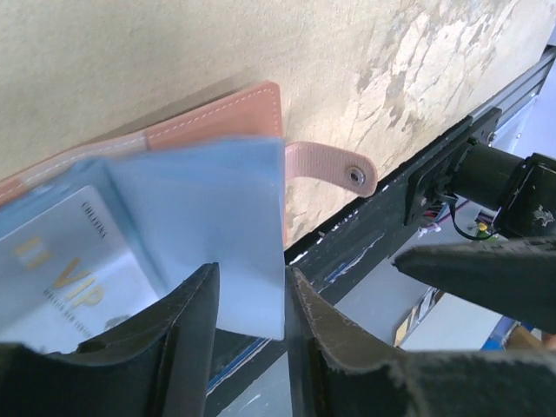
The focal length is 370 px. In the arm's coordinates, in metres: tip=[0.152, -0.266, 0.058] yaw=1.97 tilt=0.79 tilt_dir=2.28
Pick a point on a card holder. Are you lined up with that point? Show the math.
Card holder: pixel (41, 261)
Where the gripper would land, going straight down: (248, 271)
Error right in the image ~ -0.060 m
Error up in the image ~ 0.019 m
Image right, in the arm's axes = (cos(yaw), sin(yaw)) = (cos(1.97), sin(1.97)) = (-0.389, 0.921)
Image up, in the arm's axes = (-sin(yaw), cos(yaw)) = (-0.921, -0.389)
Move = error right * image right + error up * image up = -0.060 * (-0.389, 0.921) + 0.019 * (-0.921, -0.389) = (0.006, -0.063) m
Target = tip + move = (0.152, -0.266) + (0.006, -0.063) = (0.158, -0.329) m
Length of the move = sqrt(0.006**2 + (-0.063)**2) = 0.063 m
Lined up (within 0.02 m)? 0.063 >= 0.02, so no
